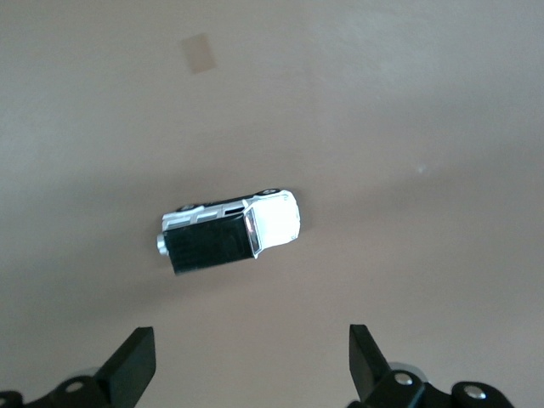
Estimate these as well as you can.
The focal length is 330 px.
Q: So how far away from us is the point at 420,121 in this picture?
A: 32.8 cm or so.
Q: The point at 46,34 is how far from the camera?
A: Estimated at 27.0 cm.
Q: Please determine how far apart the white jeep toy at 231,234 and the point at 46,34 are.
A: That's roughly 22.5 cm.
